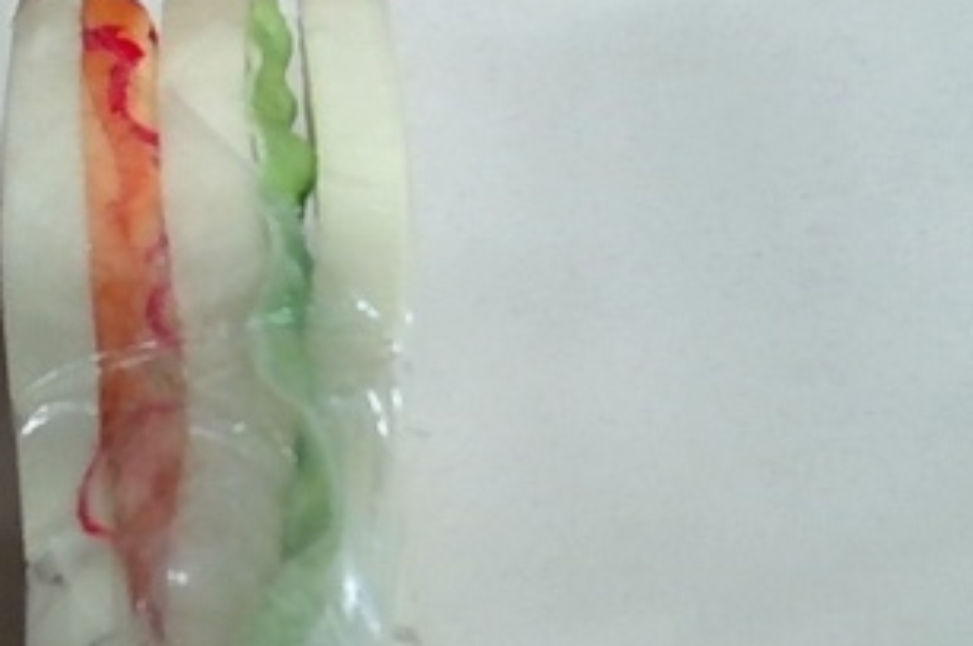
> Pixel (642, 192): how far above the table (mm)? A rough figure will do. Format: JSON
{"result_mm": 0}
